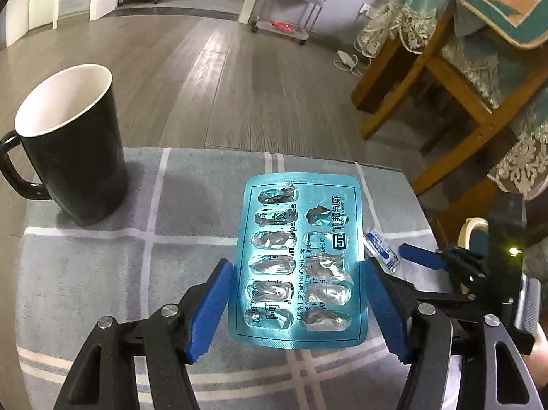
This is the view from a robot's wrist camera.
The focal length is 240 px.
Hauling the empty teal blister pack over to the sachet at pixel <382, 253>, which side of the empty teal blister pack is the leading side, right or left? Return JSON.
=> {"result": "right"}
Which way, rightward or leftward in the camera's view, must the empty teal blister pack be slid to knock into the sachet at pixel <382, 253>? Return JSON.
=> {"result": "rightward"}
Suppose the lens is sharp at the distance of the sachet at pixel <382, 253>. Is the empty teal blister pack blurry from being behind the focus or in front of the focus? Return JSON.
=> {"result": "in front of the focus"}
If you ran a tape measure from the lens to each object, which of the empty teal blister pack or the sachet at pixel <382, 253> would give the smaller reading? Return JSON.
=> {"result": "the empty teal blister pack"}
